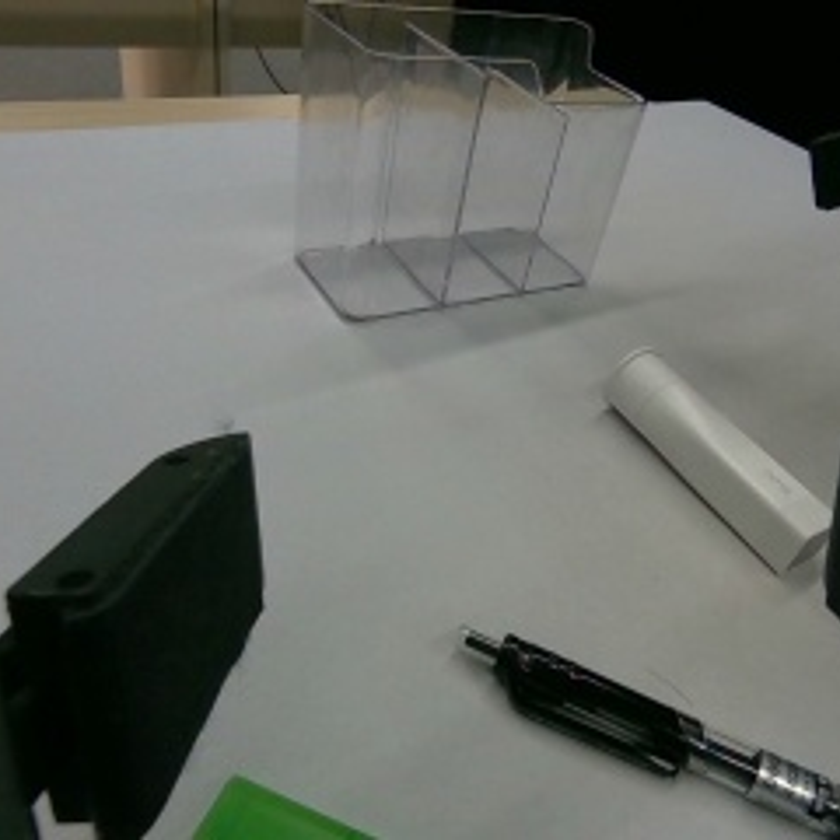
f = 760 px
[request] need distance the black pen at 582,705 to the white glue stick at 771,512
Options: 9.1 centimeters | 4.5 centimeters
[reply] 9.1 centimeters
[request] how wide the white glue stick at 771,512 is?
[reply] 2.3 centimeters
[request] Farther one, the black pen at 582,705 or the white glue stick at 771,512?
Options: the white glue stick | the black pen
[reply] the white glue stick
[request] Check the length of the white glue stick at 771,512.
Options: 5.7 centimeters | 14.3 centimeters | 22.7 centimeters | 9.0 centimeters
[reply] 9.0 centimeters
